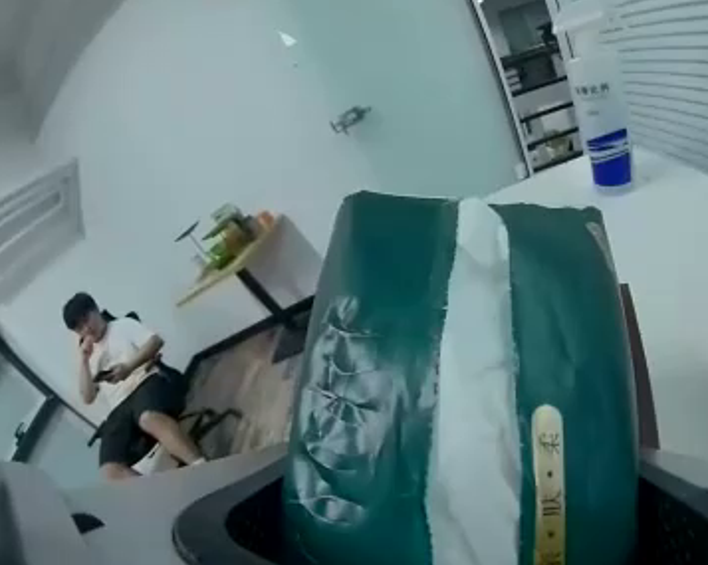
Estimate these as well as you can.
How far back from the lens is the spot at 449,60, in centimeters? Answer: About 131.7 centimeters
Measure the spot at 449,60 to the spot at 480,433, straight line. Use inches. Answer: About 70.3 inches
